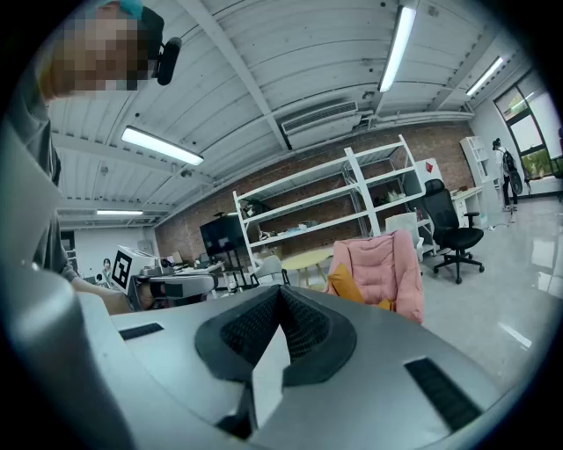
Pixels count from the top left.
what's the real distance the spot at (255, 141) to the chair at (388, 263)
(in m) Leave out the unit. 2.78
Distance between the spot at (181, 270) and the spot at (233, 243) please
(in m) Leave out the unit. 2.04
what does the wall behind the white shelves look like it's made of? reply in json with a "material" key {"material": "brick"}
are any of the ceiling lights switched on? yes, they're on
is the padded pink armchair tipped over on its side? no, it's standing upright.
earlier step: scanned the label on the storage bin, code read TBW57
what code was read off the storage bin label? TBW57
